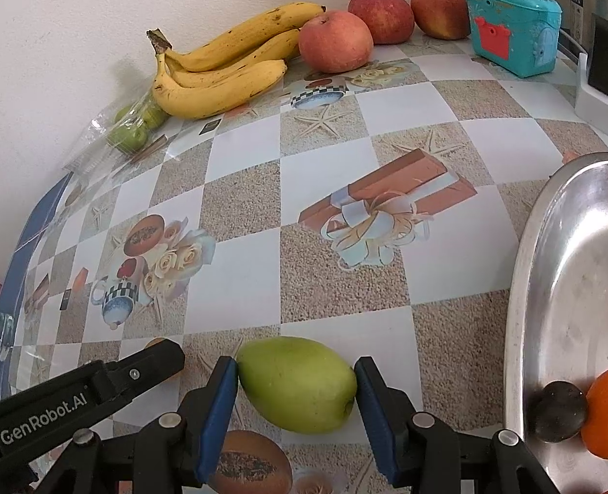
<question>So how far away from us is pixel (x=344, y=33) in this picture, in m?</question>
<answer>0.219 meters.</answer>
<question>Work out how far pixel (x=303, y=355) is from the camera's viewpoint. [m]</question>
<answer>0.103 meters.</answer>
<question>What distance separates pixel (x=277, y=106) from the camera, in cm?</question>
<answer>25.5 centimeters.</answer>
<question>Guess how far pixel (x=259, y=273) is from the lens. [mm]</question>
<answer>170 millimeters.</answer>
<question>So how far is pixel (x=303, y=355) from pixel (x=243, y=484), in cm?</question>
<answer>8.2 centimeters.</answer>
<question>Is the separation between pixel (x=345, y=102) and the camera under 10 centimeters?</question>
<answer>No.</answer>
